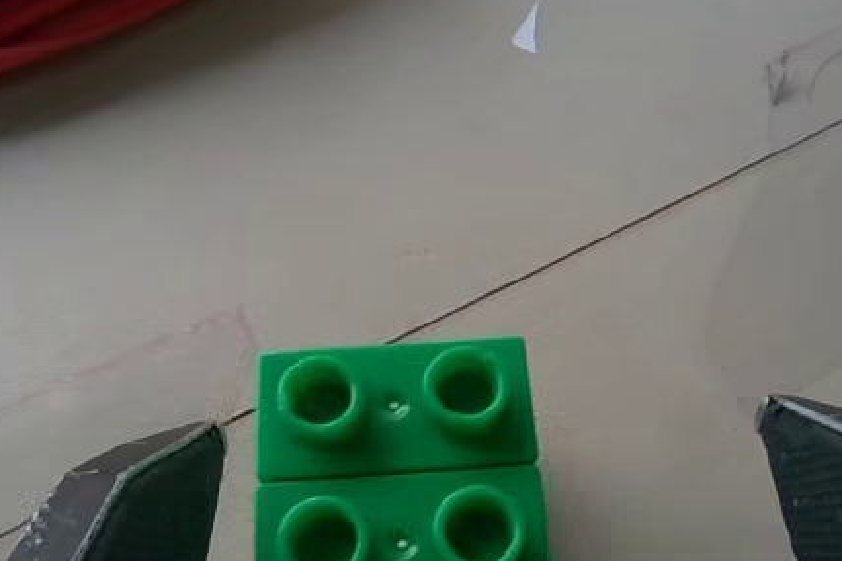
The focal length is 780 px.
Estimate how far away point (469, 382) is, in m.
0.10
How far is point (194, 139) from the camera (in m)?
0.14
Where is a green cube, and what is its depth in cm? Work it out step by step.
Position in the image: (399, 505)
Edge pixels: (257, 504), (540, 486)
Apparent span = sqrt((540 - 257)^2 + (504 - 486)^2) = 284 px
Actual span ≈ 3.2 cm
Depth = focal length * actual span / apparent span = 780 * 3.2 / 284 = 8.8 cm
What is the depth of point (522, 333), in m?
0.13
